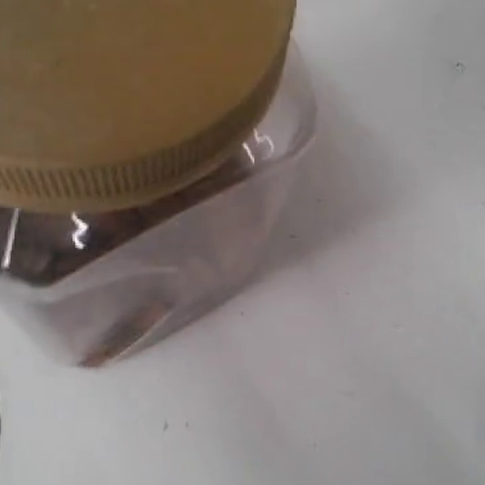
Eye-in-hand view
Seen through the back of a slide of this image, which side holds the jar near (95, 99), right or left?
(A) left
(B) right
B
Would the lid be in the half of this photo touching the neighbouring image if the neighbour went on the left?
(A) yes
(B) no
A
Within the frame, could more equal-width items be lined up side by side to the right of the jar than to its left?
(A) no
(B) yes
B
